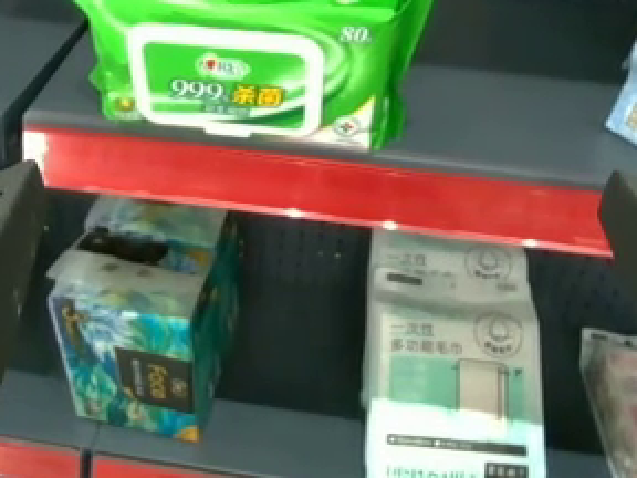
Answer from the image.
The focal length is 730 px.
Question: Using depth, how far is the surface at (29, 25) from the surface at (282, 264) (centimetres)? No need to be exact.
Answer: 45 centimeters

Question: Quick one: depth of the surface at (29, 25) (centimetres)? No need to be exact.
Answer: 55 centimeters

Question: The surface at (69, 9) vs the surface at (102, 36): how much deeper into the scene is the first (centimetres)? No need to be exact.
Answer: 16 centimeters

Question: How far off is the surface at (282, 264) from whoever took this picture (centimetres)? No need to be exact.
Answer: 91 centimeters

